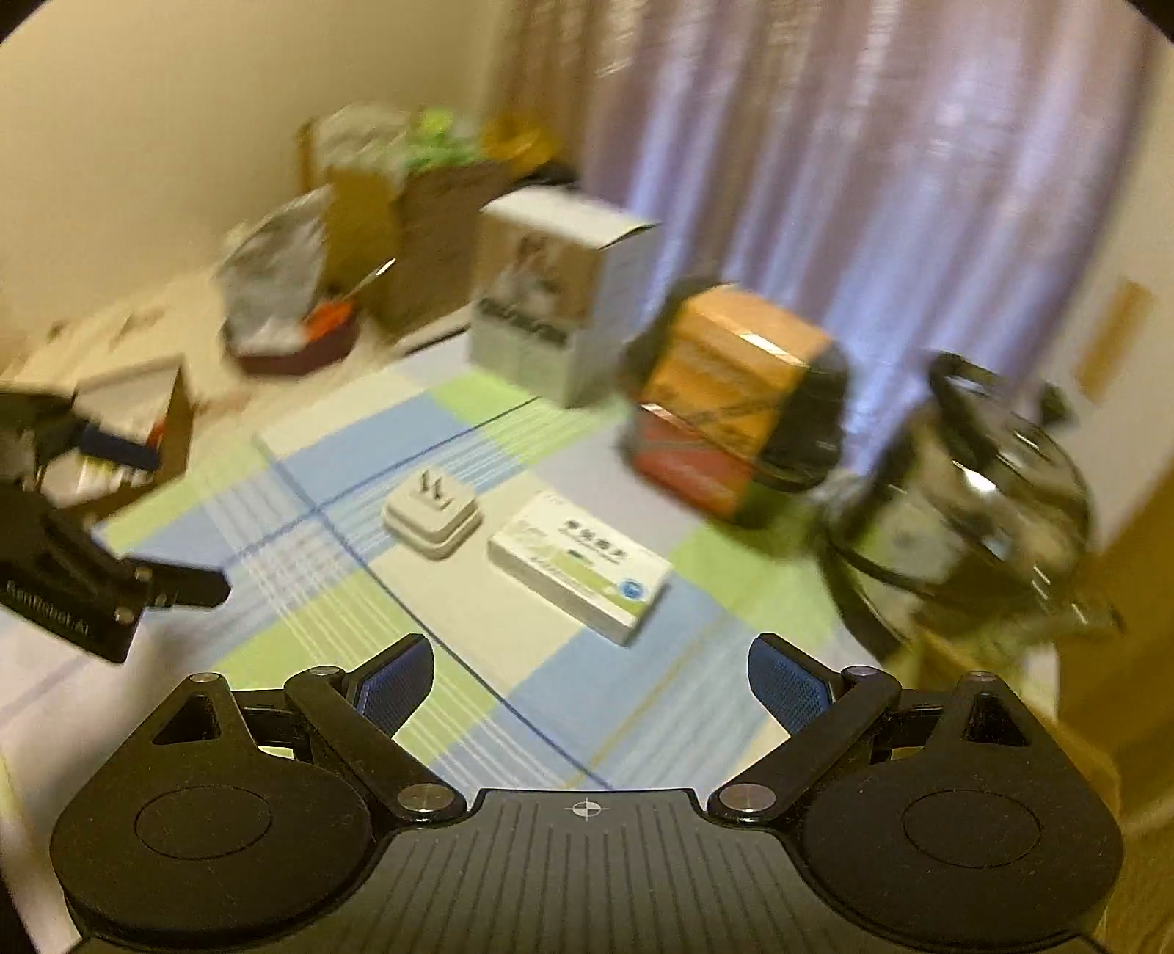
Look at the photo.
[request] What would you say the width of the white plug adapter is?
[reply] ~0.066 m
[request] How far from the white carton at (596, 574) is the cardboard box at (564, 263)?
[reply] ~0.274 m
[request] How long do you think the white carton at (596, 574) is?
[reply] ~0.121 m
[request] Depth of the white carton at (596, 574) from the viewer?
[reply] ~0.390 m
